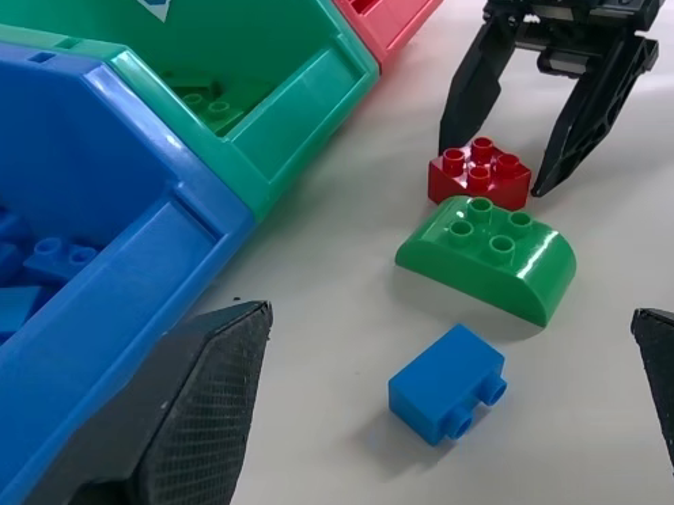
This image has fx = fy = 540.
The physical length of the green block near (489, 253) comes to roughly 5.8 cm.
For the red block near (477, 171) versus the green block near (489, 253), closer to the camera is the green block.
The photo places the small blue block near (55, 261) at a depth of 19.6 cm.
The real-world width of the green block near (489, 253) is close to 3.4 cm.
